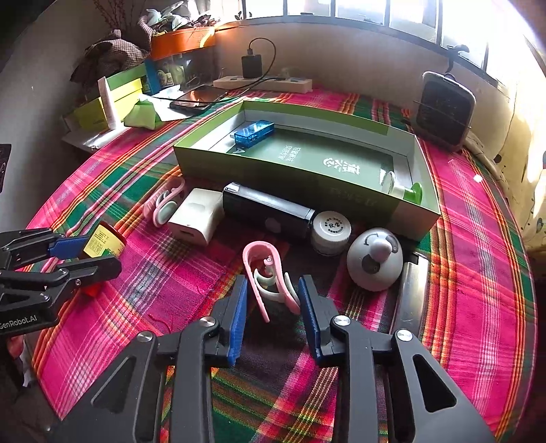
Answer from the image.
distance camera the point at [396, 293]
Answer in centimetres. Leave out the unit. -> 11.9
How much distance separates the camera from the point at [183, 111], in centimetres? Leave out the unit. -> 31.8
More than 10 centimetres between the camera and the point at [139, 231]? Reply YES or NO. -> YES
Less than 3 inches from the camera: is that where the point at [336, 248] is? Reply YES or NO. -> NO
